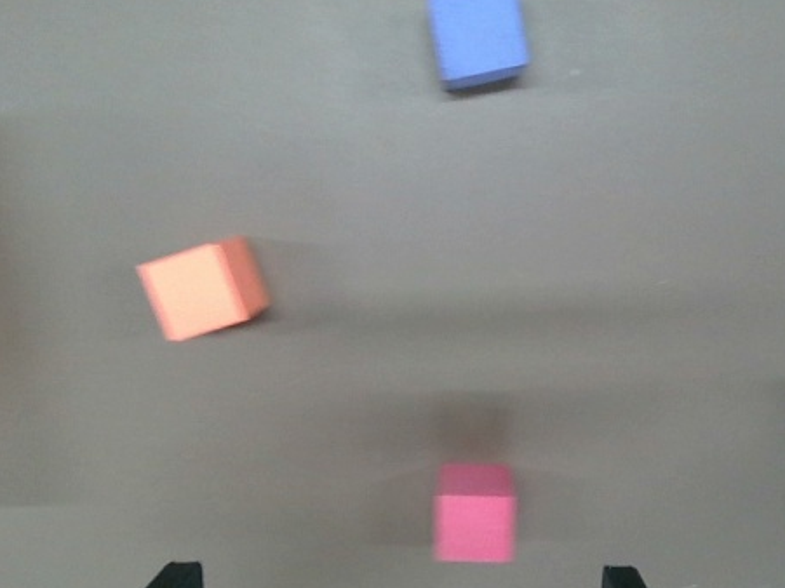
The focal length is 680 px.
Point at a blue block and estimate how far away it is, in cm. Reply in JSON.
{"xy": [474, 14], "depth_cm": 44.6}
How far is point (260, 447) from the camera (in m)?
0.59
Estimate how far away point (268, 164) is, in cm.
53.0
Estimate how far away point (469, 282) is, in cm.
55.1
